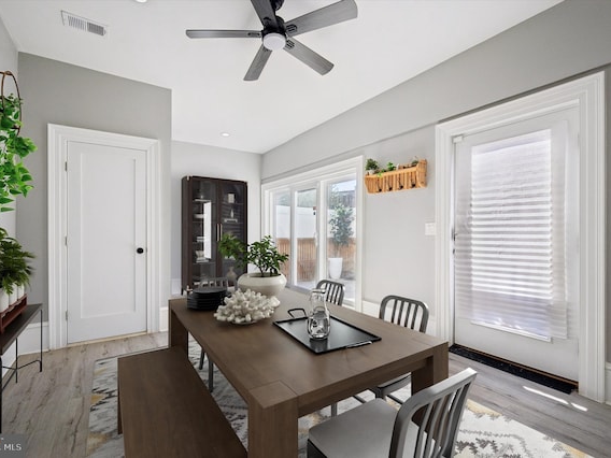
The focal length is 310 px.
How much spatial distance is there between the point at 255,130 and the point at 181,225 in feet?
6.59

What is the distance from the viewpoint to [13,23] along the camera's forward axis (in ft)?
7.61

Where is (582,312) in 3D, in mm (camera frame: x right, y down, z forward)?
(1836, 554, 2102)

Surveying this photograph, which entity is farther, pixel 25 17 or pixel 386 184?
pixel 386 184

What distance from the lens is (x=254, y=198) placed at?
20.0 feet

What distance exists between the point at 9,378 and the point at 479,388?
3431mm

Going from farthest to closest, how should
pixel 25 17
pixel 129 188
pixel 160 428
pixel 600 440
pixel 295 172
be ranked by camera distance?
pixel 295 172
pixel 129 188
pixel 25 17
pixel 600 440
pixel 160 428

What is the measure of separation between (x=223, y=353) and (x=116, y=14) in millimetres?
2563

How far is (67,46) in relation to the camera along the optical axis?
2.63 meters

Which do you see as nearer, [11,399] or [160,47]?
[11,399]

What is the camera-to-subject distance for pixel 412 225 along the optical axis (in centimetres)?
321

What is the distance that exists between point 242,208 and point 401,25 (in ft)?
12.7

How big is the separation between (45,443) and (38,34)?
3003 millimetres

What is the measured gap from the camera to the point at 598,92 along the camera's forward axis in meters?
2.03

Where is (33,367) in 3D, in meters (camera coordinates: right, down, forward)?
(-2.26, 1.15, 2.47)

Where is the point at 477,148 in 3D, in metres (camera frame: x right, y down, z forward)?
(1.51, -0.71, 2.76)

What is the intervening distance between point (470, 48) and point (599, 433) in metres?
2.83

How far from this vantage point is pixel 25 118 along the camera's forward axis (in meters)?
2.76

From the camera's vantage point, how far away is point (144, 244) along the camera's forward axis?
3289 millimetres

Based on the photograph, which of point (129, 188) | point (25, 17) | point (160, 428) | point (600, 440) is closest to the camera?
point (160, 428)

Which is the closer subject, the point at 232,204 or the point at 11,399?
the point at 11,399

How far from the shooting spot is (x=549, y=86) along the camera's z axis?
225 centimetres

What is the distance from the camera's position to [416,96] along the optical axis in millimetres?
3109
